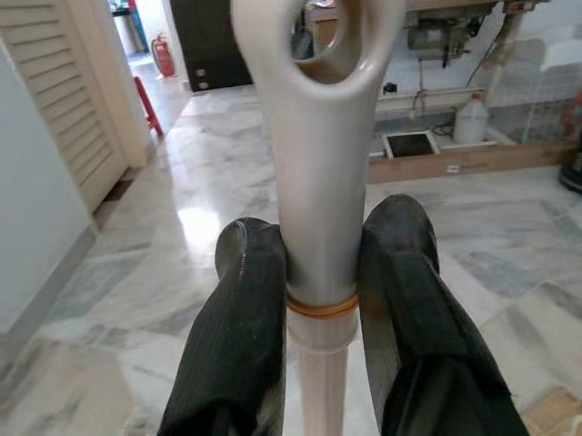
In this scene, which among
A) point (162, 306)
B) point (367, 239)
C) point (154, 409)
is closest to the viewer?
point (367, 239)

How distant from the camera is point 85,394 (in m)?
0.935

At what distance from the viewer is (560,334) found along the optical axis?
0.939 meters

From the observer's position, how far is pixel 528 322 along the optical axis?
0.974 metres

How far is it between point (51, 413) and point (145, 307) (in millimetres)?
353

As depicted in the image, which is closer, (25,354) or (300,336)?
(300,336)

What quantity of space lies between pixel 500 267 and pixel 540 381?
384 mm

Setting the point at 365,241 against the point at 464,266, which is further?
the point at 464,266

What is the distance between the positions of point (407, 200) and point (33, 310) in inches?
53.04

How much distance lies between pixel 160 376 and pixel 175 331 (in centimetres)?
14.7

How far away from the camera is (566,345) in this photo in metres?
0.914

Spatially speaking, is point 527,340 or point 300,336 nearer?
point 300,336

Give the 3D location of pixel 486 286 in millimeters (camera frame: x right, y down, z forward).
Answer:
(570, 207, 1093)

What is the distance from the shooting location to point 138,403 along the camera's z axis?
0.901 m

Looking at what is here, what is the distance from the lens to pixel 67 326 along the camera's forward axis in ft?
3.739

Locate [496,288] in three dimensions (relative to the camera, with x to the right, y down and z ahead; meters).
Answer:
(0.594, 0.210, 1.083)

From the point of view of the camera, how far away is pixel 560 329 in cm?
95.1

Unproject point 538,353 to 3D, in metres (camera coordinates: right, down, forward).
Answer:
(0.599, 0.335, 0.903)

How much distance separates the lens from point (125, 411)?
0.889 meters

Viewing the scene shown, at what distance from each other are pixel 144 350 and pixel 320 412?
103.3cm

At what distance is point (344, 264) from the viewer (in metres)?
0.093

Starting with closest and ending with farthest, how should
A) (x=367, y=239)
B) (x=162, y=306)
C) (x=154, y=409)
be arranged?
(x=367, y=239) < (x=154, y=409) < (x=162, y=306)

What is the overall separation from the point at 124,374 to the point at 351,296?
1063 millimetres
